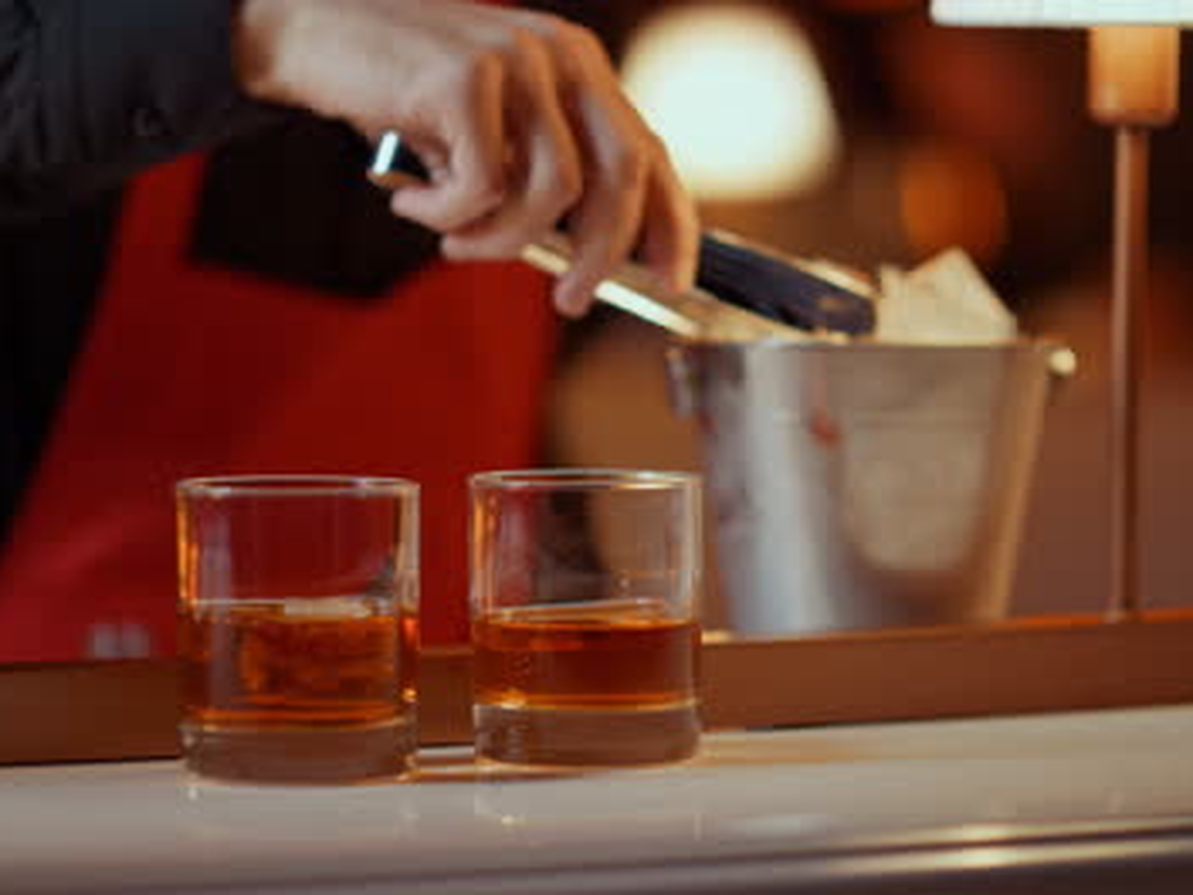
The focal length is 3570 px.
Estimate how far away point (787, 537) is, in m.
1.348
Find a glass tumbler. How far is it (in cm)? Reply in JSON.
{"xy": [299, 628], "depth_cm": 116.8}
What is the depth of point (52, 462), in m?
1.929
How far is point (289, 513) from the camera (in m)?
1.165
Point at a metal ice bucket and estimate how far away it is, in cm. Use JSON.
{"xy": [865, 476], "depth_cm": 133.7}
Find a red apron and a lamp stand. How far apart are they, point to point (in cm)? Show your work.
Red apron: at (252, 418), depth ≈ 202.3 cm
Lamp stand: at (1130, 116), depth ≈ 142.4 cm
Offset across the image ≈ 44.0 cm
Depth offset = 202.3 − 142.4 = 59.9 cm
Distance = √(offset across the image² + depth offset²) = √(44.0² + 59.9²) = 74.3 cm
